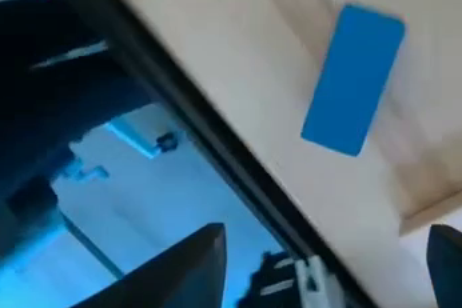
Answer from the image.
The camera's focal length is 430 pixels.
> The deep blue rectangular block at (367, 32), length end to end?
6.7 centimeters
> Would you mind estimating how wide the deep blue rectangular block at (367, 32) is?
2.9 centimeters
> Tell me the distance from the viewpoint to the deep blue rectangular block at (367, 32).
20.0 centimeters
